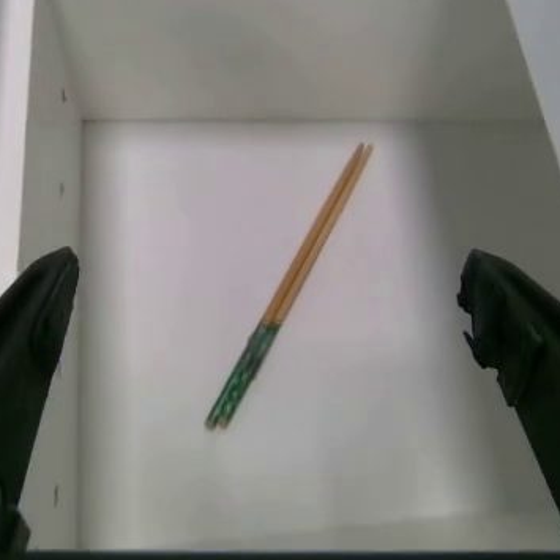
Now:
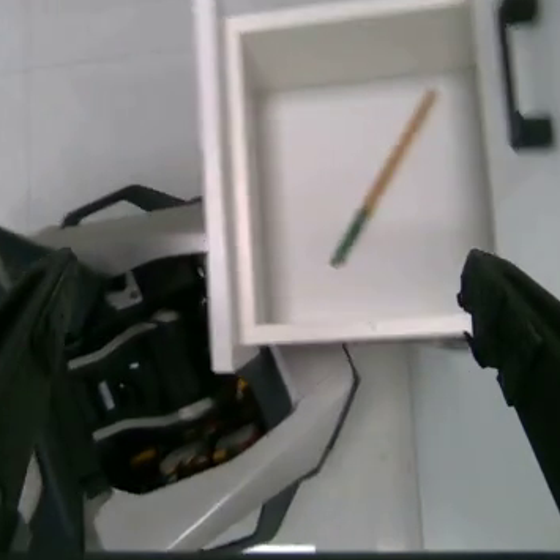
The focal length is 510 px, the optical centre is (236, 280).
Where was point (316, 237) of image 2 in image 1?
[179, 370]
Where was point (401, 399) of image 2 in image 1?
out of view
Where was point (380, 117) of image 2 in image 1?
[289, 176]
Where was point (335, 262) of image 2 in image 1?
[215, 422]
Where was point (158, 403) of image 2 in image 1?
out of view
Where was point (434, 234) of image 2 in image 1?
[385, 369]
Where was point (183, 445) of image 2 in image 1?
out of view
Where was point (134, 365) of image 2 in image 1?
out of view
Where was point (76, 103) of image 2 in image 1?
out of view
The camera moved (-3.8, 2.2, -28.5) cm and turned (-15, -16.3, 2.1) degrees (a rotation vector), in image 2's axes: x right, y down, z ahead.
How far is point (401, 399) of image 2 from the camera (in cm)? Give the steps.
Same point in image 1: out of view, so can't triangulate
Depth ≈ 90.7 cm
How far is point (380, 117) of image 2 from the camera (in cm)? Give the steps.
Same point in image 1: (289, 176)
Lens distortion: small
With the camera's turn undone = (289, 176) rotated by (15, 16.3, -2.1) degrees = (452, 4)
Parallax in y = 4 - 117 = -113 px
Pixels from centre = 4 - 280 = -276 px
Depth = (focal length · move down - pixels from centre · move ahead) / parallax = (510 · 2.2 - (-276) · (-28.5)) / (-113) = (1122 - 7866) / (-113) = -6744 / (-113) = 59.7 cm
